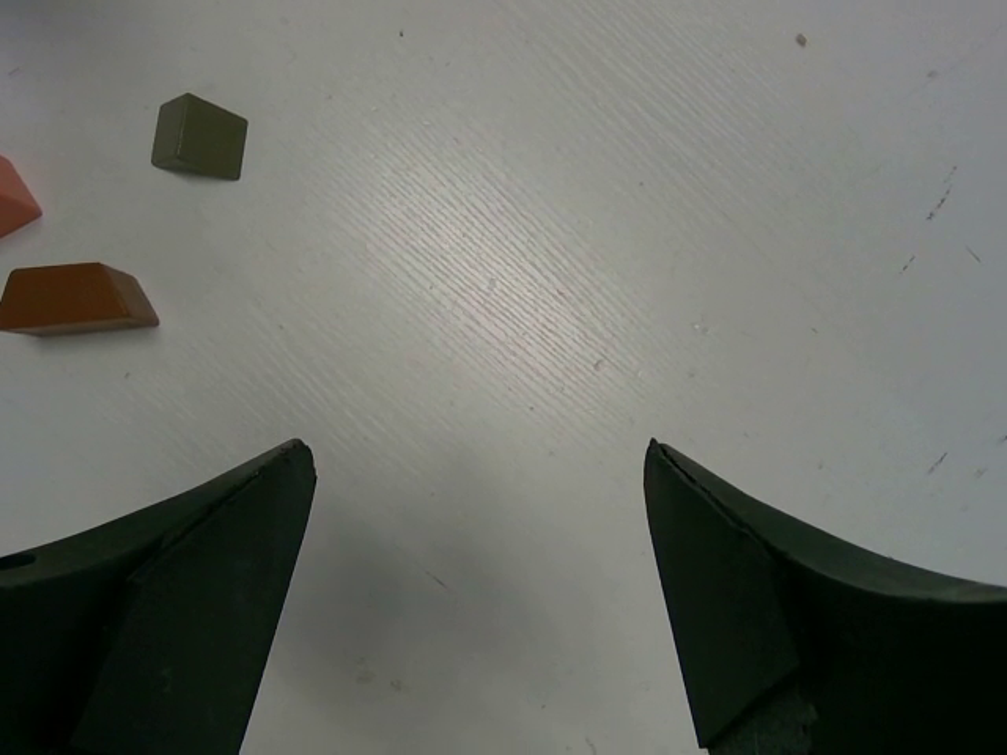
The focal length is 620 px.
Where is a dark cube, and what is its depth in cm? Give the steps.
Pixel: (199, 137)
Opposite edges: (156, 129), (243, 142)
Size in the image = √((243 - 156)² + (142 - 129)²) = 88 px
Physical size ≈ 3.7 cm
Depth = focal length · physical size / size in the image = 620 · 3.7 / 88 = 26.1 cm
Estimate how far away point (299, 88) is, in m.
0.29
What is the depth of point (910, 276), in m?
0.32
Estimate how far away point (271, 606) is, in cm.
12.3
